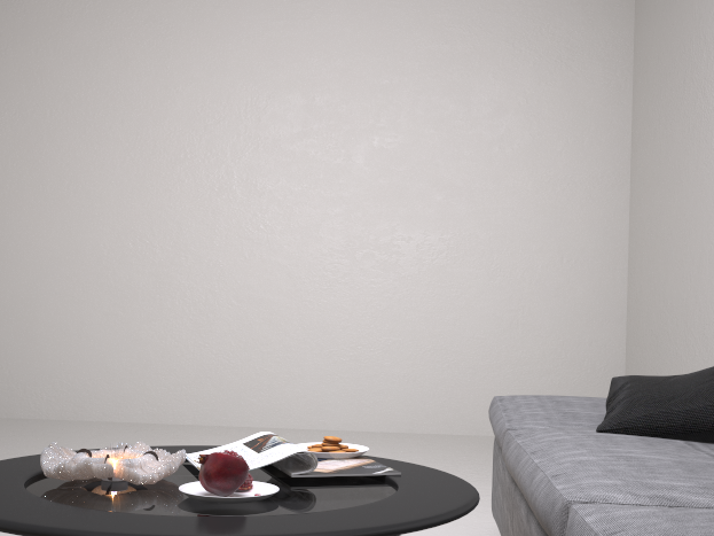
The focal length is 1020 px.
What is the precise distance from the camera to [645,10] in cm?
631

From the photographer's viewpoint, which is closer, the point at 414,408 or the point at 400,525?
the point at 400,525

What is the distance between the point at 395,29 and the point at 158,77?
5.23 feet

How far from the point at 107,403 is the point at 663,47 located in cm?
411

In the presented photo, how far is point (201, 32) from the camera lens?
6.75 metres

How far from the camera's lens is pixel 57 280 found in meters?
6.72

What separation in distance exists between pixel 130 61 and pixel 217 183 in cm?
99

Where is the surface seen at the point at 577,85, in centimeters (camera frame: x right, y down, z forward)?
(145, -120, 662)

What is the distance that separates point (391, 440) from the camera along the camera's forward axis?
20.2 ft

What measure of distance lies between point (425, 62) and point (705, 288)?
8.68 feet

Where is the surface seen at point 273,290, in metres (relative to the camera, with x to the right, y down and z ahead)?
(-0.54, 0.15, 6.65)

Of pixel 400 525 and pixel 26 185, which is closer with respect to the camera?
pixel 400 525

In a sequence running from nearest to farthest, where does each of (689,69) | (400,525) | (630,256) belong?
(400,525) → (689,69) → (630,256)

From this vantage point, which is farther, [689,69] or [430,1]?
[430,1]

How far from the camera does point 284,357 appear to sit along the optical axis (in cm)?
663

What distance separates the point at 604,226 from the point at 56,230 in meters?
3.58

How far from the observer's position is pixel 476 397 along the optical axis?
258 inches

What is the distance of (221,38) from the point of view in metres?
6.74

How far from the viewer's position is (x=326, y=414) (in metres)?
6.60

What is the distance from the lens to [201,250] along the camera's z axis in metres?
6.68

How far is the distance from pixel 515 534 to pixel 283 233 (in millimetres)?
4277

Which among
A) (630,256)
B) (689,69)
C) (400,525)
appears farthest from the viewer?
(630,256)

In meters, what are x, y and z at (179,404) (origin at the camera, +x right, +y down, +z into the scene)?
(-1.15, 0.88, 6.65)
